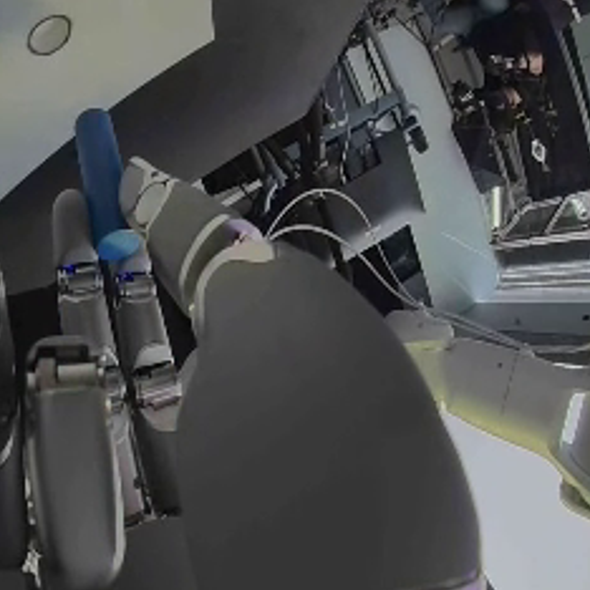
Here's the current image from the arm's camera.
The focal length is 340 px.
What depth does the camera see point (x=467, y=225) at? 331.2cm.
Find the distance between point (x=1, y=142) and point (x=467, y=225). 375.8cm.
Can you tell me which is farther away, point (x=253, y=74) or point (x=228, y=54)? Point (x=253, y=74).
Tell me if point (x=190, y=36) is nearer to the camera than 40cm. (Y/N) Y.
